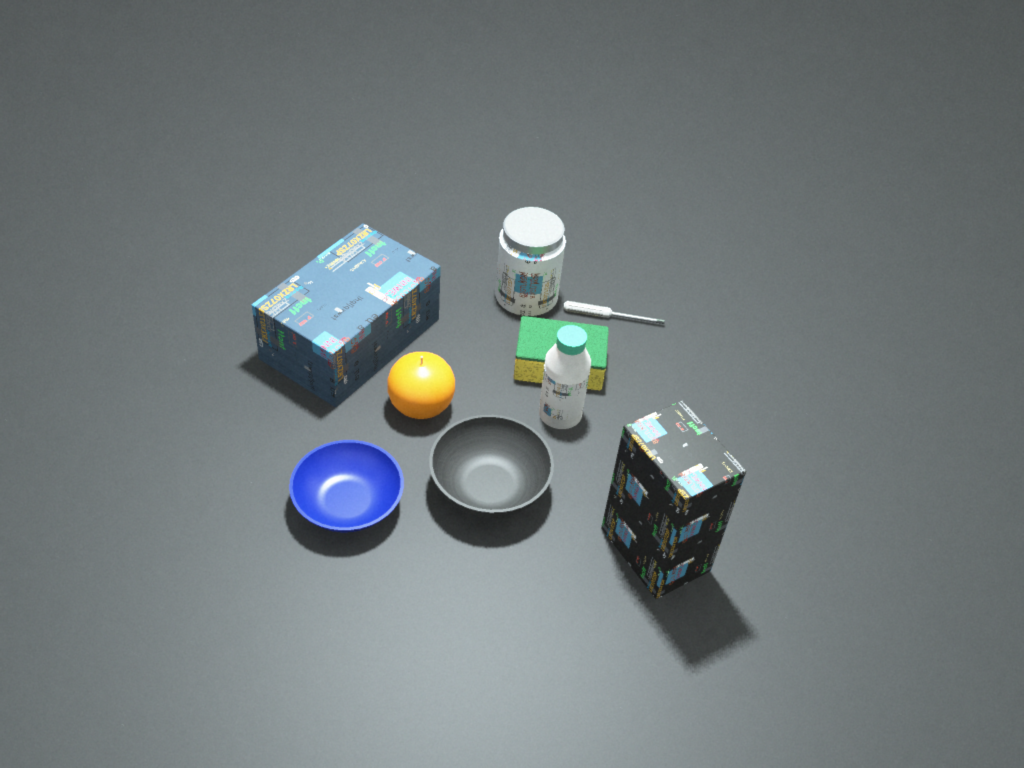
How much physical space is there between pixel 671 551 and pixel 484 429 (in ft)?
0.831

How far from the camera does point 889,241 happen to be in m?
1.469

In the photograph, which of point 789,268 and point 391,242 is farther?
point 789,268

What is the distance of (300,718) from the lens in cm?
96.9

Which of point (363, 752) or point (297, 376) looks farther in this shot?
point (297, 376)

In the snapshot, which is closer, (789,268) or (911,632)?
(911,632)

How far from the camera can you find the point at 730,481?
982 mm

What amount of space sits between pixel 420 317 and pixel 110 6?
0.848 metres

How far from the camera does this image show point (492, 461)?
46.04 inches

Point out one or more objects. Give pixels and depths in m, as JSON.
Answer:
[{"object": "box", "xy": [347, 313], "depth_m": 1.189}, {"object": "screwdriver", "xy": [602, 311], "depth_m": 1.325}]

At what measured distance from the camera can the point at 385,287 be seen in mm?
1220

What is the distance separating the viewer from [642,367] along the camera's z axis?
1283mm

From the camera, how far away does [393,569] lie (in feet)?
3.534

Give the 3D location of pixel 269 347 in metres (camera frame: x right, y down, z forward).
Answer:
(-0.262, -0.039, 1.219)

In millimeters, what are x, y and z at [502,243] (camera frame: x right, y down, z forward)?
(-11, -158, 1270)

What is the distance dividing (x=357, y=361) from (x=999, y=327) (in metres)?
0.776

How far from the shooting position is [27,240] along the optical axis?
4.446 ft

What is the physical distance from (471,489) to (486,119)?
0.657 m
